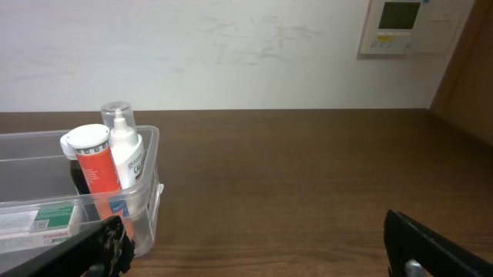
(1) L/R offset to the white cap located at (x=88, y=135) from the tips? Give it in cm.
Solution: Left by 13.7 cm
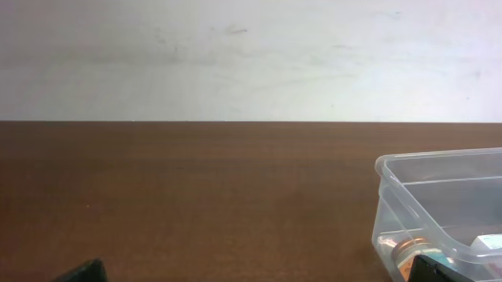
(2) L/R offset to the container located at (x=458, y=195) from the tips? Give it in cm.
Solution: Right by 21.4 cm
